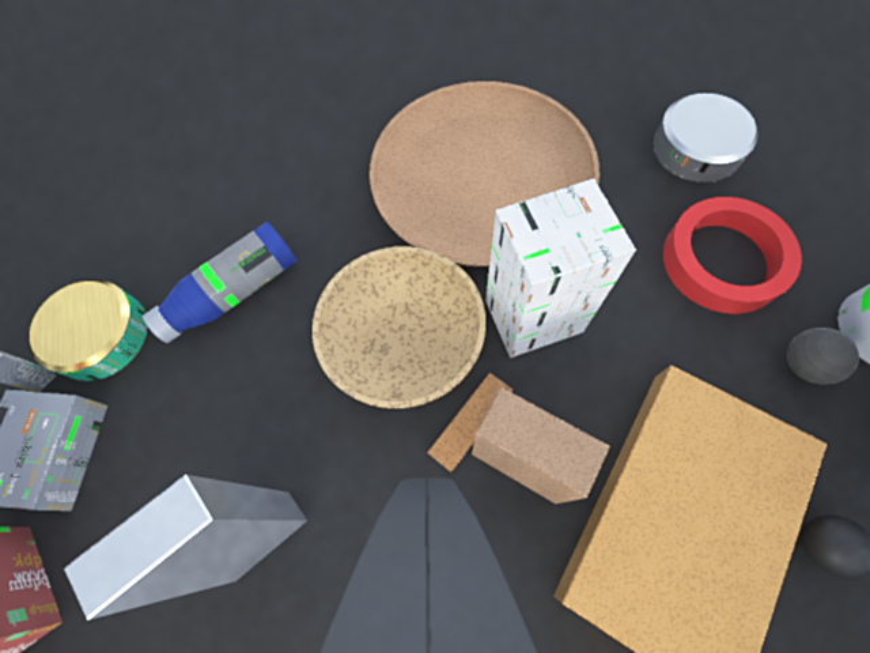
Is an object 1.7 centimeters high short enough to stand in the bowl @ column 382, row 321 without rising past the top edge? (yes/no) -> Yes.
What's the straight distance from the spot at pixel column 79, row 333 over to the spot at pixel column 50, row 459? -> ~10.2 centimeters.
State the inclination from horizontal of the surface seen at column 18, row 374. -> ~90°.
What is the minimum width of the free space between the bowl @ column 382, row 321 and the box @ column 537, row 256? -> ~1.1 centimeters.
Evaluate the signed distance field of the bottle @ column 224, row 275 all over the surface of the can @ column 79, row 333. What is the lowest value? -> ~1.1 centimeters.
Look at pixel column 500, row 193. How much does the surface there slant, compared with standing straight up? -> ~90°.
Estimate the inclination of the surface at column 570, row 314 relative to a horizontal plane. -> ~90°.
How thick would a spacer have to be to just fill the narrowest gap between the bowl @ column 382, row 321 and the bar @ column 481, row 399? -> ~2.3 centimeters.
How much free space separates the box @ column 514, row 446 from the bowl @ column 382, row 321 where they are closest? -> ~3.3 centimeters.
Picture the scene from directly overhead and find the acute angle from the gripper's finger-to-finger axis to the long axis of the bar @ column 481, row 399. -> ~51°.
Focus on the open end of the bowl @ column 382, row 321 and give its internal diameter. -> ~13.1 centimeters.
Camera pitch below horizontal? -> ~68°.
